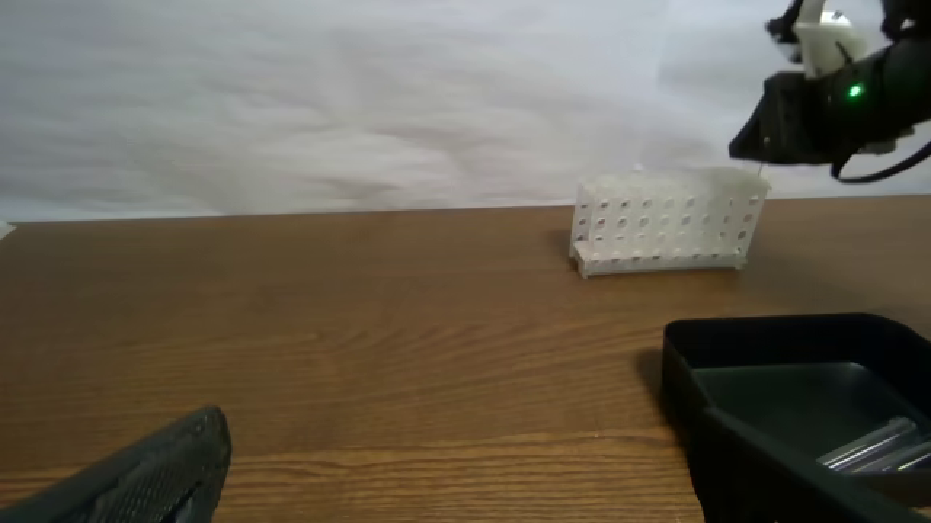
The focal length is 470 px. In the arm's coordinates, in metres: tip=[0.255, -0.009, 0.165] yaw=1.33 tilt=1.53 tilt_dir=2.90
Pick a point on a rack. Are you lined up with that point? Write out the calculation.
Rack: at (669, 223)
Going straight down, the gripper lands: below the picture
Error right in the picture ≈ 0.199 m
Error up in the picture ≈ 0.365 m
Picture right, in the arm's axes = (cos(yaw), sin(yaw)) = (cos(1.33), sin(1.33)) = (0.238, 0.971)
Picture up, in the arm's axes = (-sin(yaw), cos(yaw)) = (-0.971, 0.238)
Move = error right · picture right + error up · picture up = 0.199 · (0.238, 0.971) + 0.365 · (-0.971, 0.238) = (-0.307, 0.280) m
New position = tip + move = (0.255, -0.009) + (-0.307, 0.280) = (-0.052, 0.271) m
Length of the move = √((-0.307)² + 0.280²) = 0.416 m
Lined up (within 0.02 m)? 0.416 ≥ 0.02, so no
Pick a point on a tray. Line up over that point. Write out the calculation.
Tray: at (770, 362)
Going straight down, the gripper lands: below the picture
Error right in the picture ≈ 0.235 m
Error up in the picture ≈ 0.219 m
Picture right, in the arm's axes = (cos(yaw), sin(yaw)) = (cos(1.33), sin(1.33)) = (0.238, 0.971)
Picture up, in the arm's axes = (-sin(yaw), cos(yaw)) = (-0.971, 0.238)
Move = error right · picture right + error up · picture up = 0.235 · (0.238, 0.971) + 0.219 · (-0.971, 0.238) = (-0.157, 0.280) m
New position = tip + move = (0.255, -0.009) + (-0.157, 0.280) = (0.098, 0.271) m
Length of the move = √((-0.157)² + 0.280²) = 0.321 m
Already lined up (within 0.02 m)? 0.321 ≥ 0.02, so no
